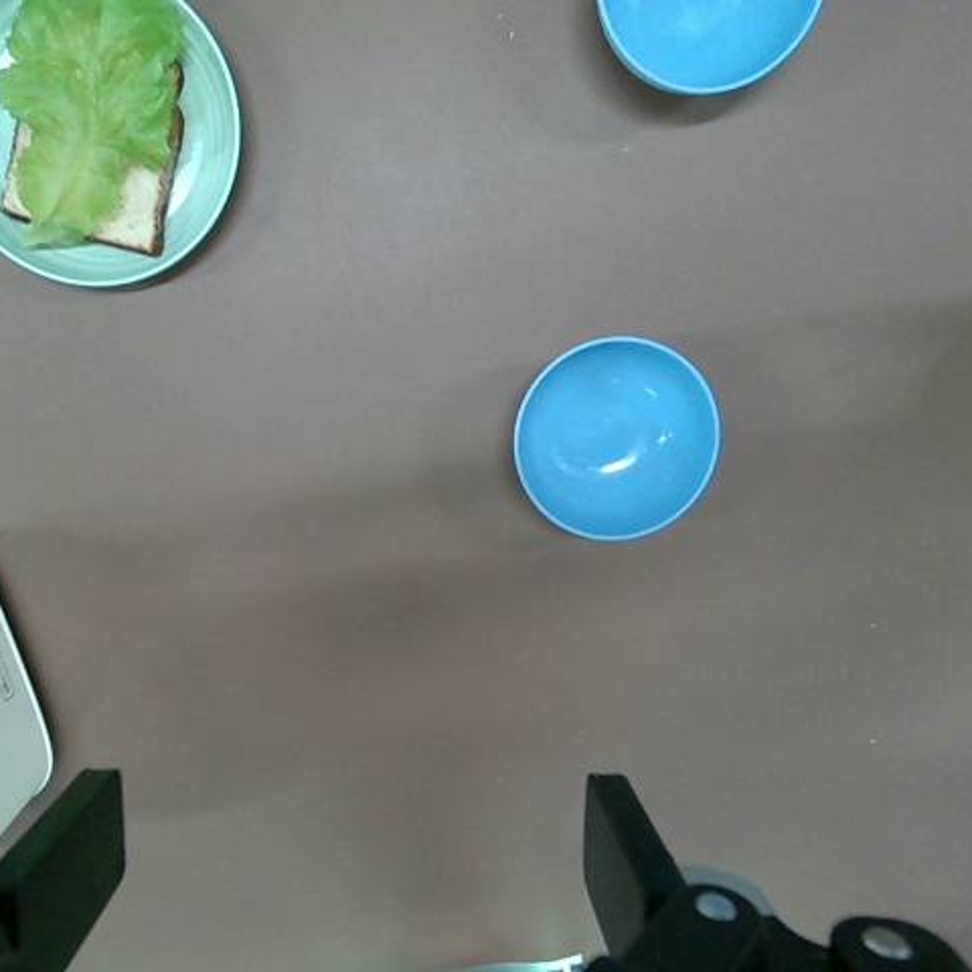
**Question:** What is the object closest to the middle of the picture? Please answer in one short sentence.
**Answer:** It is an empty blue bowl.

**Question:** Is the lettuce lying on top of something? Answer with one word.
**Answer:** Yes

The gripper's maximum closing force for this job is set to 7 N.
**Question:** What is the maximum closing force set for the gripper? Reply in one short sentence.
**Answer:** The maximum closing force is set to 7 N.

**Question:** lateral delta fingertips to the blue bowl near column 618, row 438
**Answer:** Maybe 15.8 cm to the right.

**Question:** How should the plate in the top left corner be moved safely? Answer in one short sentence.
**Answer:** Grip it by the rim and keep it level so the food on it doesn't slide off.

